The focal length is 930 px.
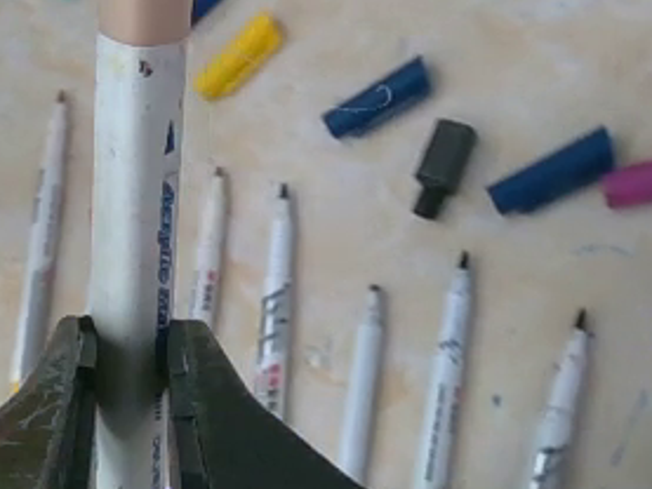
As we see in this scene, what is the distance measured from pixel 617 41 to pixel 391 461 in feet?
0.527

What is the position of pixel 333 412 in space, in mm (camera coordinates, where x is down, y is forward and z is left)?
(58, 326, -1)

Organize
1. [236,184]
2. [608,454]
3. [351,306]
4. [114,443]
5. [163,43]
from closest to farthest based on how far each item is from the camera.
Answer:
[163,43]
[114,443]
[608,454]
[351,306]
[236,184]

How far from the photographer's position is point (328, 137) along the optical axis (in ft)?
1.156

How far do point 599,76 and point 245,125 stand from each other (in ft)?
0.421

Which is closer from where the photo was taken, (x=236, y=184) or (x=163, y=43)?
(x=163, y=43)

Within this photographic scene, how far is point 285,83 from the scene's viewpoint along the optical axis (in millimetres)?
364

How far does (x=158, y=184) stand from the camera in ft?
0.422

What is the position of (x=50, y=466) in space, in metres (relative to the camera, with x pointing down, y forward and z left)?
(0.021, 0.085, 0.026)

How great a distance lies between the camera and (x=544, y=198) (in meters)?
0.317

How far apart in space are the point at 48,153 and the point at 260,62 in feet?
0.327

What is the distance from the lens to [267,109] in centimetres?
36.4

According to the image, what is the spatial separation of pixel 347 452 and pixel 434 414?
0.032 meters

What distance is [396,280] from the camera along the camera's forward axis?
0.331 meters

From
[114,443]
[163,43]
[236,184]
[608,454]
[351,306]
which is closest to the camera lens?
[163,43]

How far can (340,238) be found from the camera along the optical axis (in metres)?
0.341

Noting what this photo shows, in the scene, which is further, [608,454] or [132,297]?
[608,454]

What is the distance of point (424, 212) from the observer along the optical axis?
0.327 m

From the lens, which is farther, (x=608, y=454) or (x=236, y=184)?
(x=236, y=184)

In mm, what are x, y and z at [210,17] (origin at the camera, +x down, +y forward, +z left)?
(-95, 383, 49)

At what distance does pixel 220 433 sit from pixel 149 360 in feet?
0.145

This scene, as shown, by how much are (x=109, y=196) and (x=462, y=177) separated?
0.217 m

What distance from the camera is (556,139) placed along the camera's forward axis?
32.6 cm
